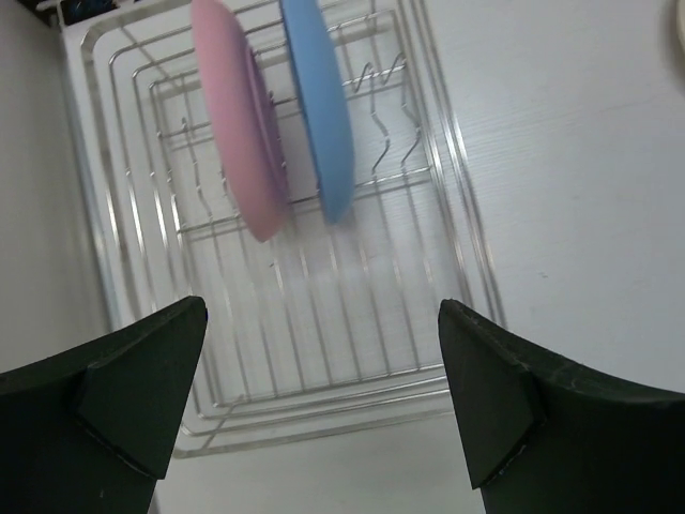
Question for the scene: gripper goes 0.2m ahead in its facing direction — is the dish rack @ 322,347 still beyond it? no
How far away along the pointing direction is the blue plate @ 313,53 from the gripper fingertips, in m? 0.18
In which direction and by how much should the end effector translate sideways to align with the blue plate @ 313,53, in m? 0.01 to the left
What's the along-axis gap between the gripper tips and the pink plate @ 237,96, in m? 0.17
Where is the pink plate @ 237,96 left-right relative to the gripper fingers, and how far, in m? 0.06 to the left
